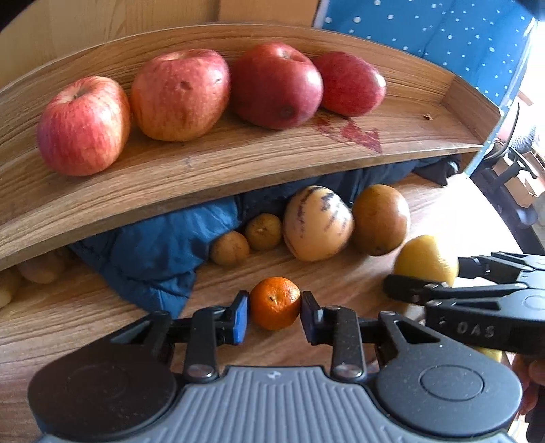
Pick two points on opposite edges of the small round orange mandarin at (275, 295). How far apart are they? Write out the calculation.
Real size: about 3.1 cm
Edges: (275, 276), (275, 330)
Size in pixels = 330 - 276 = 54 px
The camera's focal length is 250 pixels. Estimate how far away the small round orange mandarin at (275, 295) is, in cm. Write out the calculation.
Distance = focal length * real size / size in pixels = 250 * 3.1 / 54 = 14.4 cm
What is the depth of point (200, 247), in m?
0.156
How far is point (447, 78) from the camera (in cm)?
27.4
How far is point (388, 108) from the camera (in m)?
0.244
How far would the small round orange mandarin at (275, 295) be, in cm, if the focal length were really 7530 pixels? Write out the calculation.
Distance = focal length * real size / size in pixels = 7530 * 3.1 / 54 = 432.3 cm
